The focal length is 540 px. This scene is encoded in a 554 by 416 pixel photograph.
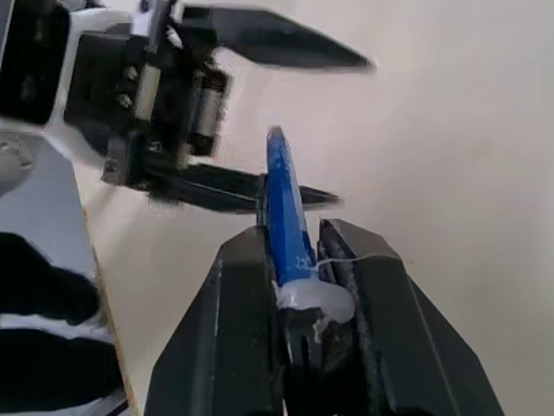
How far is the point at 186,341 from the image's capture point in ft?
0.21

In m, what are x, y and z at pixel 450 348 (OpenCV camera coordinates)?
(0.021, 0.017, 0.066)

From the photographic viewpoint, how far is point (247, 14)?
0.18 m

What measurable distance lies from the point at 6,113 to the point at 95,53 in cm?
4.0

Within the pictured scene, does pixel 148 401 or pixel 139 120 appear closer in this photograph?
pixel 148 401

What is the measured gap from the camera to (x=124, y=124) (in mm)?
178

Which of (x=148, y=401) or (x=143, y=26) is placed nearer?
(x=148, y=401)

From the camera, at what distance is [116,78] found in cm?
17.6

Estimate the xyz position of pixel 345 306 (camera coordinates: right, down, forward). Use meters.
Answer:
(0.009, 0.013, 0.070)

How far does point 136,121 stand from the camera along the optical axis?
7.05 inches

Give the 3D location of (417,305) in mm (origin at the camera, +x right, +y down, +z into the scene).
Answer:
(18, 13, 71)

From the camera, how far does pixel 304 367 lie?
6.4 cm

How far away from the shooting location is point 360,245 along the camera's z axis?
82 mm

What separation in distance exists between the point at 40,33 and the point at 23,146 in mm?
102

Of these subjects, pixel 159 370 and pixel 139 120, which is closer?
pixel 159 370

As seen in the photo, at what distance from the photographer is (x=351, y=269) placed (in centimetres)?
7.6

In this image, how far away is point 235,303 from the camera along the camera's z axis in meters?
0.07

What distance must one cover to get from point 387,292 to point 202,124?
137 millimetres

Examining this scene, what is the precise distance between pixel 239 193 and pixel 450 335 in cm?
12.5

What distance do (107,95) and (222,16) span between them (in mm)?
47
